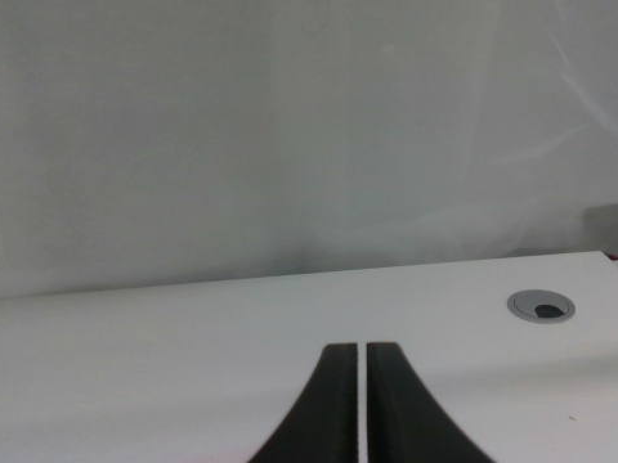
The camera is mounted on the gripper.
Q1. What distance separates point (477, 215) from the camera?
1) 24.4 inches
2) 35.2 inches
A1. 1) 24.4 inches

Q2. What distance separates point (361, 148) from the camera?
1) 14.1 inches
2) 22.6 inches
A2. 2) 22.6 inches

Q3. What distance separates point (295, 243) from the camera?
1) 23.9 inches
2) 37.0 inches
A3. 1) 23.9 inches

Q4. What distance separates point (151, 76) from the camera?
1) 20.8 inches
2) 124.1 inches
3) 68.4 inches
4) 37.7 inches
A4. 1) 20.8 inches

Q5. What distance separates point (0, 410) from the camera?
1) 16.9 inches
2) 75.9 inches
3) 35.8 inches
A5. 1) 16.9 inches

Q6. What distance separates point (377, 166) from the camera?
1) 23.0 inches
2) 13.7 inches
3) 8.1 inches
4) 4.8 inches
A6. 1) 23.0 inches

